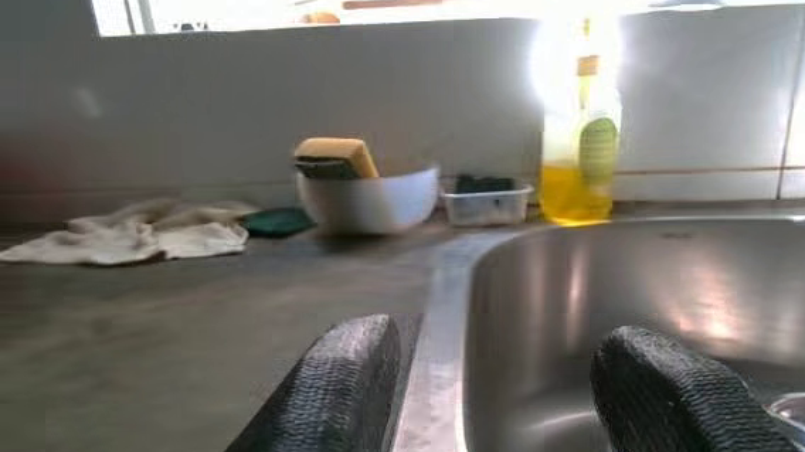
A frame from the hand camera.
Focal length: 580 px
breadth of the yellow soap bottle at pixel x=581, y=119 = 7 centimetres
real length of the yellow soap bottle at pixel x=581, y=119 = 18 centimetres
